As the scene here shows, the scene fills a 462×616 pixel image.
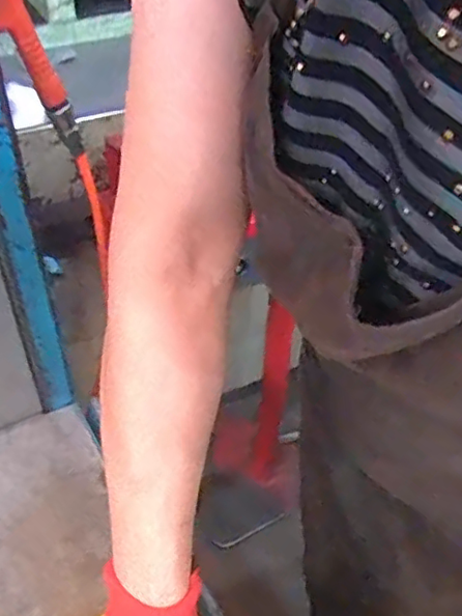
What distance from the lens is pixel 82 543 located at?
0.580 metres

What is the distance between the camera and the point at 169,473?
34.3 centimetres

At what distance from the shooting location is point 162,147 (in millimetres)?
314

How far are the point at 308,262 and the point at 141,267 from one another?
0.318ft

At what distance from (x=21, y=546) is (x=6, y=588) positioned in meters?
0.045

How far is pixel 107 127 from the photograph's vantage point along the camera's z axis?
785 mm

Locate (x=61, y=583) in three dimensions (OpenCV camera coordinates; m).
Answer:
(-0.161, 0.261, 0.548)

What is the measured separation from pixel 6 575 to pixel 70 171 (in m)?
0.506

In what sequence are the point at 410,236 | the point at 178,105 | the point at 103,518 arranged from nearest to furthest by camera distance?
the point at 410,236, the point at 178,105, the point at 103,518

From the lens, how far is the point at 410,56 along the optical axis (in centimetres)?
21.3

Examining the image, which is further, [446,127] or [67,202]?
[67,202]

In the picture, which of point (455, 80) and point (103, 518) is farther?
point (103, 518)

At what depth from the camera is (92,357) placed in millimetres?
1021

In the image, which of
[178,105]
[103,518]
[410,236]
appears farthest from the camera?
[103,518]

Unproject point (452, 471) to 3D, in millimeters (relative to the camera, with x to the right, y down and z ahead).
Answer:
(142, 105, 389)

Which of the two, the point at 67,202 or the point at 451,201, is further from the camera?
the point at 67,202

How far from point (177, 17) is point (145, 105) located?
0.046 metres

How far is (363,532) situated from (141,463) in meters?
0.243

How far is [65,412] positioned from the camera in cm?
71.6

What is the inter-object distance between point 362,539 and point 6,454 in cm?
40.8

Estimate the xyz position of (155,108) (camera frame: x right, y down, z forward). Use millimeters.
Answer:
(-36, -94, 304)

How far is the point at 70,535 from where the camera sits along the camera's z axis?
1.935 feet

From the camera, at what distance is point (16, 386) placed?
2.169 ft
